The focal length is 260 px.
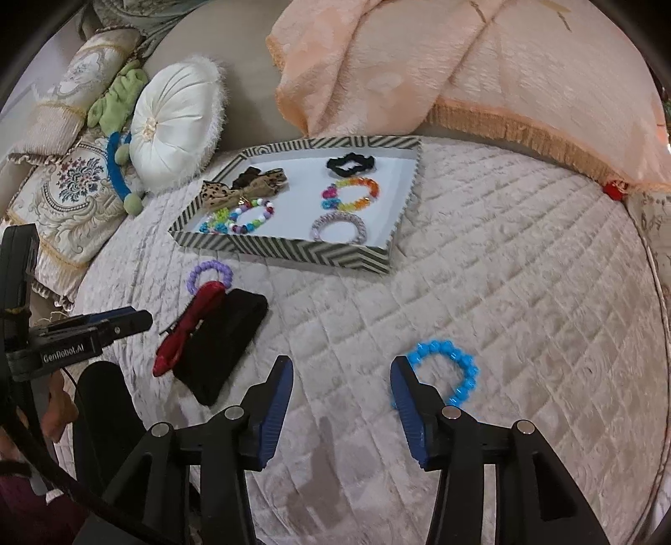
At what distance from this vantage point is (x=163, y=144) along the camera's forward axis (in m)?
0.43

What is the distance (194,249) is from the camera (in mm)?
337

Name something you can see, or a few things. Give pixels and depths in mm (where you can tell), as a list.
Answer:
- round white cushion (176, 122): 400 mm
- purple bead bracelet (209, 273)
- black pouch (226, 340): 196 mm
- blue bracelet (448, 369)
- striped tray (293, 251): 252 mm
- peach fringed blanket (482, 63)

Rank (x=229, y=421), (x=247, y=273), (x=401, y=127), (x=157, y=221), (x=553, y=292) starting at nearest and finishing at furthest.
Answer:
1. (x=229, y=421)
2. (x=553, y=292)
3. (x=247, y=273)
4. (x=401, y=127)
5. (x=157, y=221)

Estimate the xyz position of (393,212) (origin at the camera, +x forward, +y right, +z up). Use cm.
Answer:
(27.6, 6.3, 9.5)

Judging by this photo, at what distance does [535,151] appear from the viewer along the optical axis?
29.3 cm

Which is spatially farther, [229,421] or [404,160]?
[404,160]

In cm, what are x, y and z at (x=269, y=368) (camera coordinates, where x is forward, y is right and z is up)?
(20.5, -5.7, -5.9)

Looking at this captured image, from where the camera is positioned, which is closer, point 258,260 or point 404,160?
point 258,260

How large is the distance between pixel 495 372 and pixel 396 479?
10.5cm

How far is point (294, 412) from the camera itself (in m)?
0.18

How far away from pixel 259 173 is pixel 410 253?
321 millimetres

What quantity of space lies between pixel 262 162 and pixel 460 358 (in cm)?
46.4

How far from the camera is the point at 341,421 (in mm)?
170

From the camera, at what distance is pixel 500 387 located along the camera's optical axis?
0.16m

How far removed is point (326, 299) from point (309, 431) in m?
0.12

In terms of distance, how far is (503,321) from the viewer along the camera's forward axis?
0.18m

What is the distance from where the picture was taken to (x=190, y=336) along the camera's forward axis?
0.661ft
